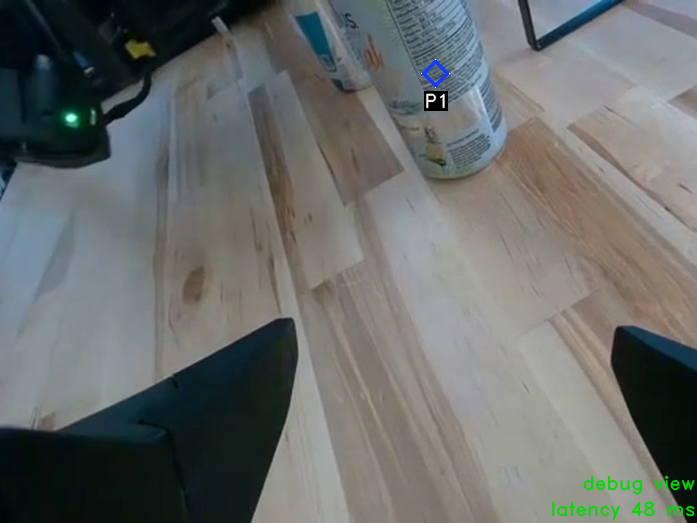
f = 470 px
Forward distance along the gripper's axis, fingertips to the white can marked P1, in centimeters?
Roughly 13.6 cm ahead of the tips.
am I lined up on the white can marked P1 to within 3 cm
No.
